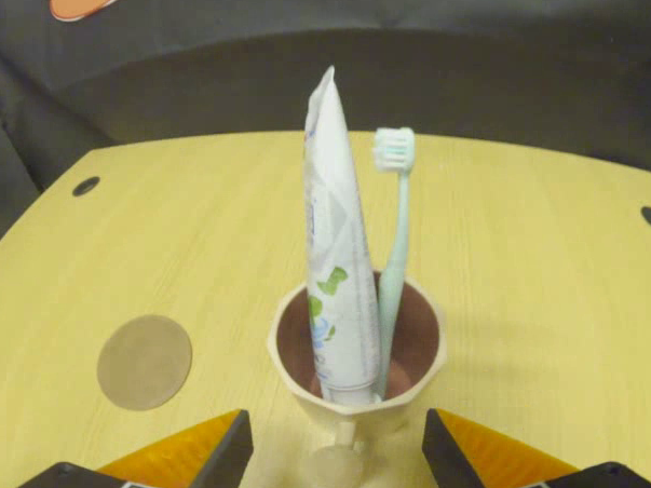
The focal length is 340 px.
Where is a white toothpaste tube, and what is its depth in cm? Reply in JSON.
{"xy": [336, 238], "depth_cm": 12.4}
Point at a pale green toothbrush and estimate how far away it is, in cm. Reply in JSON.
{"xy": [395, 268], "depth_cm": 15.2}
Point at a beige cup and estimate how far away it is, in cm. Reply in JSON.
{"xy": [347, 416], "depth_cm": 12.3}
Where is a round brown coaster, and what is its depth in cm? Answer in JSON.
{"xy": [143, 363], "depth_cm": 22.9}
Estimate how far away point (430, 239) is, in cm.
30.2
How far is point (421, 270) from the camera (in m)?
0.278
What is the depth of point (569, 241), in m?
0.287
